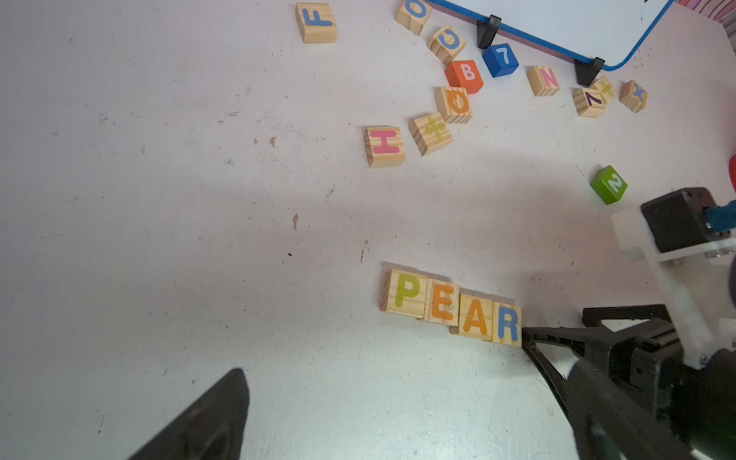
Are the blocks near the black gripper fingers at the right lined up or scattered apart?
They are lined up side by side in a row.
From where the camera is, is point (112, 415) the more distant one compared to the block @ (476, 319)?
Nope.
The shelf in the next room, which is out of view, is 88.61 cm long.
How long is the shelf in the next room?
88.61 cm
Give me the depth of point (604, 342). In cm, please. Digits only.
17.8
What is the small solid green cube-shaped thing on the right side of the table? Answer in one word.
Block
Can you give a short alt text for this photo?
A robot gripper beside a row of wooden letter blocks on a scuffed white table, with more blocks scattered nearby.
